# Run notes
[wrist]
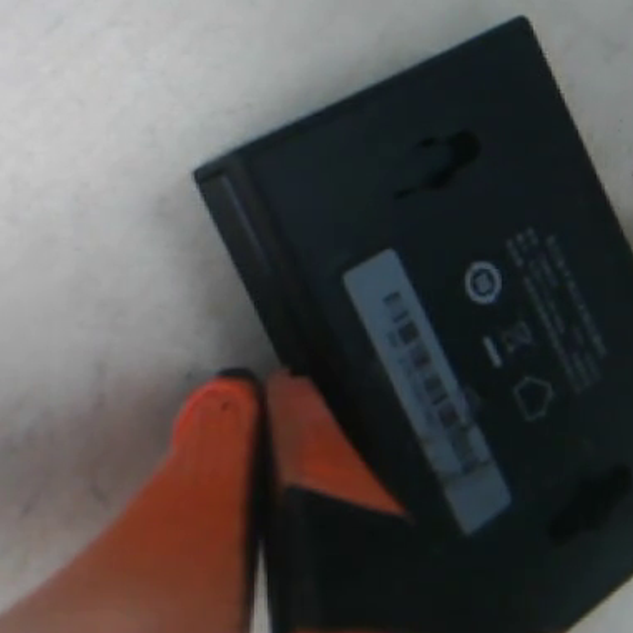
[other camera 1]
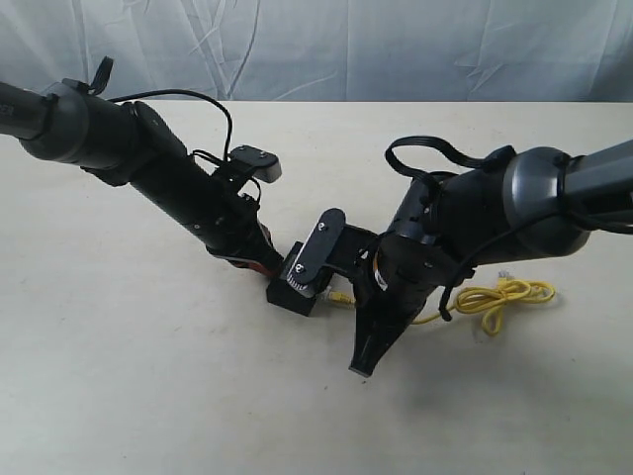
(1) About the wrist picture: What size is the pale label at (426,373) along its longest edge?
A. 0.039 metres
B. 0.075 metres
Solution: A.
